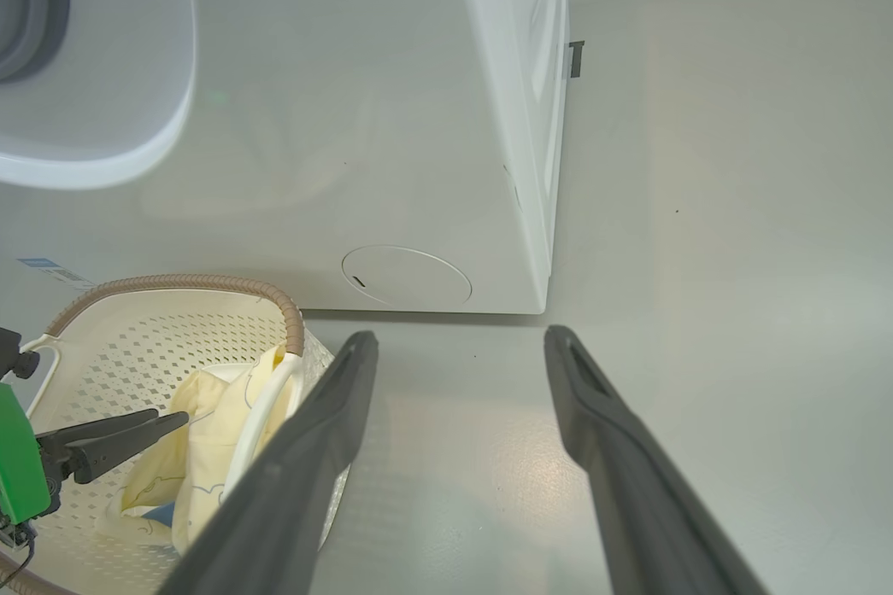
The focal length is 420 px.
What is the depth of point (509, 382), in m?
0.352
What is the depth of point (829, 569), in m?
0.232
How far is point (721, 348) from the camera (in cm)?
31.7
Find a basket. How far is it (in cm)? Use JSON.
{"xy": [156, 327], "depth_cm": 39.8}
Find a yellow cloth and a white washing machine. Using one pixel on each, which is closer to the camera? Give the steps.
Yellow cloth: pixel (202, 459), depth ≈ 30.3 cm
White washing machine: pixel (289, 135), depth ≈ 21.5 cm
Comparison: 21.5 < 30.3
Closer: white washing machine
